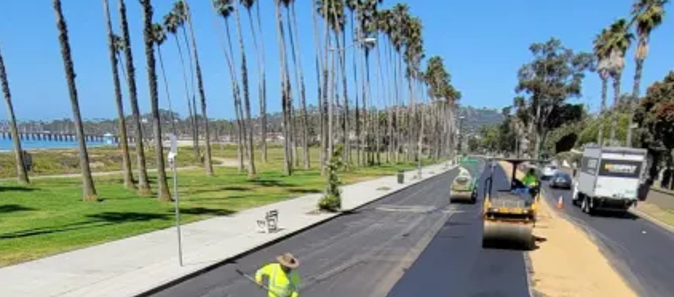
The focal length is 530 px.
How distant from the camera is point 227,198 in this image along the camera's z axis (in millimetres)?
27668

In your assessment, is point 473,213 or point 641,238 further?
point 473,213

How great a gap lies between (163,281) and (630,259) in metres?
12.8

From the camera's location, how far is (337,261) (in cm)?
1406

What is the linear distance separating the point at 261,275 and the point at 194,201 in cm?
1894

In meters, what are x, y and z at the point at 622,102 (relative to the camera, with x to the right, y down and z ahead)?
(40.93, -6.49, 73.92)

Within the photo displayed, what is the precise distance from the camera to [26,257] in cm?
1297

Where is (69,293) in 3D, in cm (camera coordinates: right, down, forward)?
(-495, 271, 1020)

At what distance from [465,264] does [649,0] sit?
31.3 m

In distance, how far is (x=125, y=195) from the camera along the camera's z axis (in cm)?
2750

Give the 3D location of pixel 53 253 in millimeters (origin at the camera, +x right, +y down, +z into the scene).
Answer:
(-6948, 2608, 13575)

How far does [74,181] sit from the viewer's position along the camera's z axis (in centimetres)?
3601

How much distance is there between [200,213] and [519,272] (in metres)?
13.5

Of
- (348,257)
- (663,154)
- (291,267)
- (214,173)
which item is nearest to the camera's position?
(291,267)

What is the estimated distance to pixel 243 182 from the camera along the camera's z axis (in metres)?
37.8

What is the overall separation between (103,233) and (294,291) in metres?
10.5

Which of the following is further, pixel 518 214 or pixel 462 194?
pixel 462 194

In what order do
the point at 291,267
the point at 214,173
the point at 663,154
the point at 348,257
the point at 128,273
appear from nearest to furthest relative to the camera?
the point at 291,267
the point at 128,273
the point at 348,257
the point at 663,154
the point at 214,173

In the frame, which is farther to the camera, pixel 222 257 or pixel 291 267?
pixel 222 257

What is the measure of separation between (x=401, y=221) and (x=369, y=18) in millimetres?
46338

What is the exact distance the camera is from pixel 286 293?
7.86 meters

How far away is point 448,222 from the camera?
2137 cm

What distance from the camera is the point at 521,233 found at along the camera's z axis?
49.8 ft
